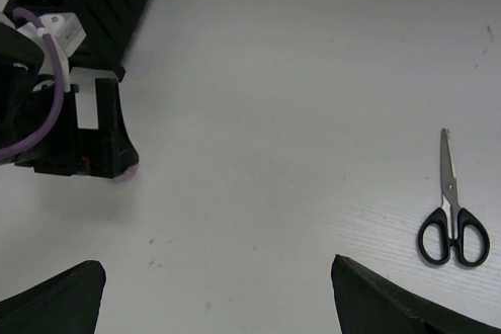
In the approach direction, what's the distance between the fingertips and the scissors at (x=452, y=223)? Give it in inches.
About 6.8 inches along the axis.
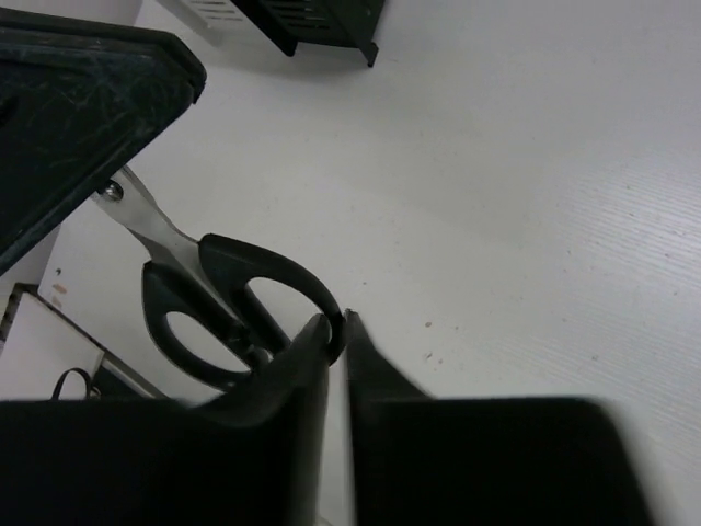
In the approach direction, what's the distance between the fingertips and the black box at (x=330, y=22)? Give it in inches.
About 13.0 inches along the axis.
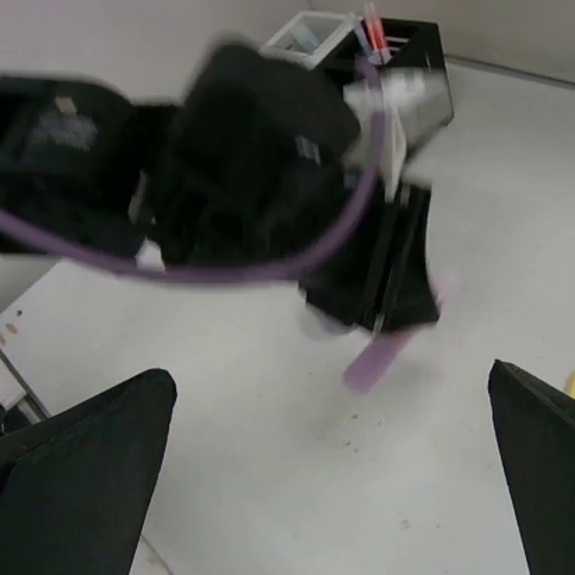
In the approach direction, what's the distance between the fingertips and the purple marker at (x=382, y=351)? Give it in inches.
About 6.6 inches along the axis.
